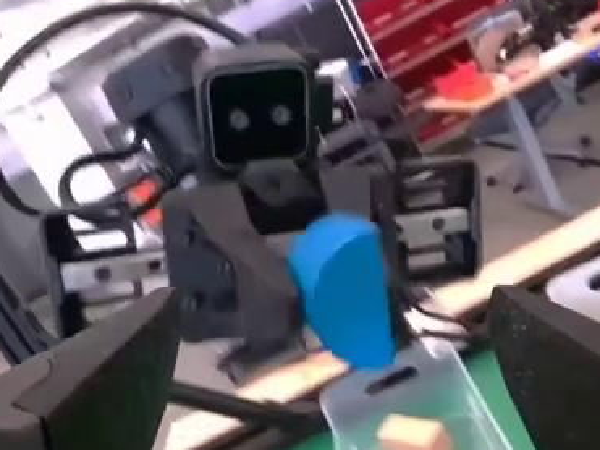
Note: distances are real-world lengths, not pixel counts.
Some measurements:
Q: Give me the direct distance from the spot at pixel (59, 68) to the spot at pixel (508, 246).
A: 3.19 m
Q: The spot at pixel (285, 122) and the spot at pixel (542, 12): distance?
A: 2.51 m
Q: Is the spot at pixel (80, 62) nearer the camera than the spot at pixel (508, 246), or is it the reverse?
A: the spot at pixel (508, 246)
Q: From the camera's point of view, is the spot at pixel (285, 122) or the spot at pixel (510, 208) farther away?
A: the spot at pixel (510, 208)
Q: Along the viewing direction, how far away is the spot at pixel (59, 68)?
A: 3.65 m
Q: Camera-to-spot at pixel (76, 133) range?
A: 3.71 m
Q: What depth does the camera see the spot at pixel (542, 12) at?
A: 2.32 m
